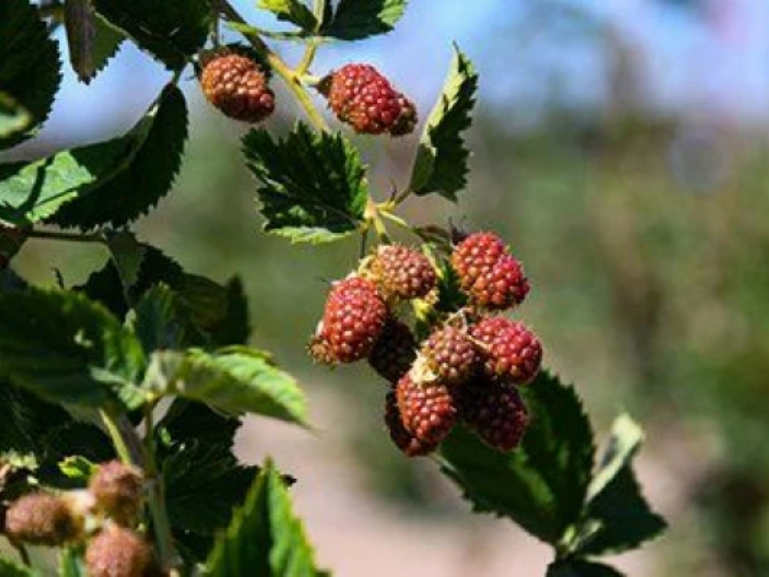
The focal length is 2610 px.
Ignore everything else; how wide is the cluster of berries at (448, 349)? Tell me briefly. Around 5.4 centimeters across.
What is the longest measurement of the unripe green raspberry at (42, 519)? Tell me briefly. I make the unripe green raspberry at (42, 519) about 1.7 centimeters.
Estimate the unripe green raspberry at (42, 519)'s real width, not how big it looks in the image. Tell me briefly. 1.2 centimeters, roughly.
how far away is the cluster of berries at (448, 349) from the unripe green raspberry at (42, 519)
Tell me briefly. 11.8 centimeters or so.
